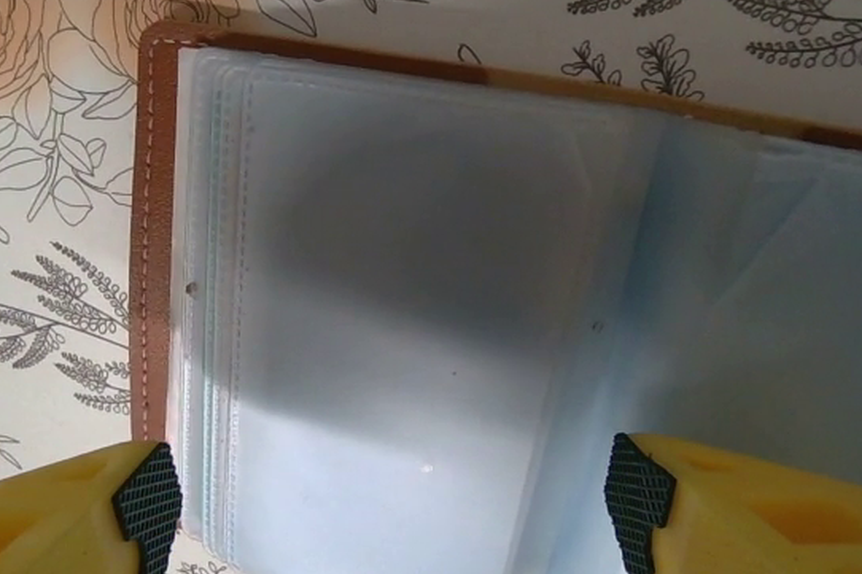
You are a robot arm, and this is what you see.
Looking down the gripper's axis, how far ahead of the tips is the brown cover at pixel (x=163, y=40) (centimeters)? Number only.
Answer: 4.2
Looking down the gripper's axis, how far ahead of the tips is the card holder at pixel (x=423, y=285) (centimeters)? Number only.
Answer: 1.2
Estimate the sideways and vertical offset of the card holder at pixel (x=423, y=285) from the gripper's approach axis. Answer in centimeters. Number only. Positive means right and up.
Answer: 0.5, 2.5
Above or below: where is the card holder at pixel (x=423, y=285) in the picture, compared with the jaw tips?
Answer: Above
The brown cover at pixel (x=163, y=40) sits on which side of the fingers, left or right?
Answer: left
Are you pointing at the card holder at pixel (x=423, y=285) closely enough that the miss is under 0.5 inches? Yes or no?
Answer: No
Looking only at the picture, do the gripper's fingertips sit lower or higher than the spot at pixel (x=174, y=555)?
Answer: Higher
